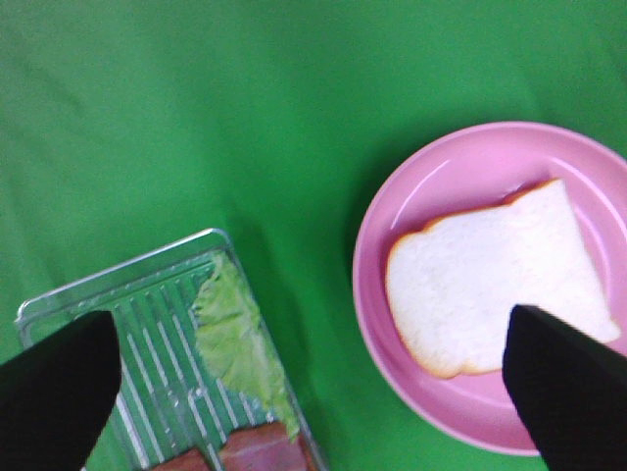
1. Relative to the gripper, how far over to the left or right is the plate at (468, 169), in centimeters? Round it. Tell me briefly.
My estimate is 11 centimeters to the right.
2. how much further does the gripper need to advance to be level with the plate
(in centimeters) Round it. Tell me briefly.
21 centimeters.
